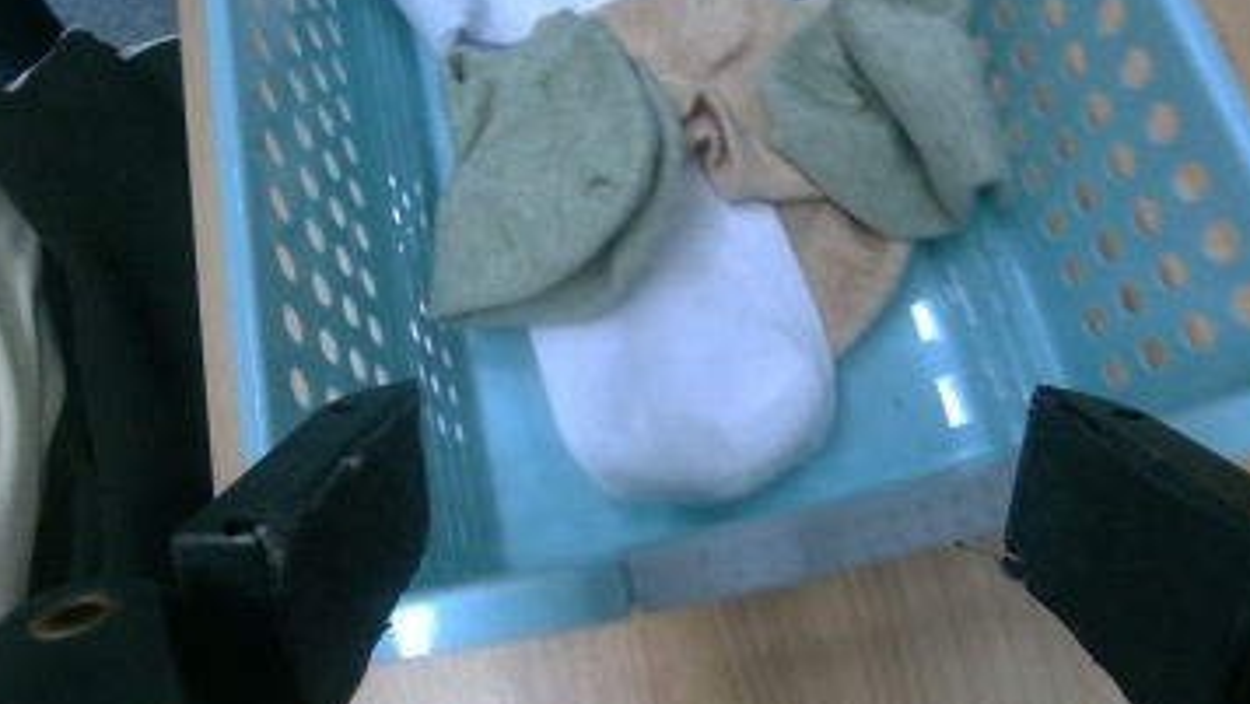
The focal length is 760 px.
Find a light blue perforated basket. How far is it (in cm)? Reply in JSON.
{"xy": [1143, 288], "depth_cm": 18.6}
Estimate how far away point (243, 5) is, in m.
0.180
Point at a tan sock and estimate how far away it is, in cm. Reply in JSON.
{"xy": [702, 26], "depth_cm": 23.1}
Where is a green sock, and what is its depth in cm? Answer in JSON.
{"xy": [565, 155], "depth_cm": 20.1}
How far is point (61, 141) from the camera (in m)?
0.271
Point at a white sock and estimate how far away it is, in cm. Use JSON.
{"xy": [688, 380], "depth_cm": 20.4}
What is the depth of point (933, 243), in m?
0.234
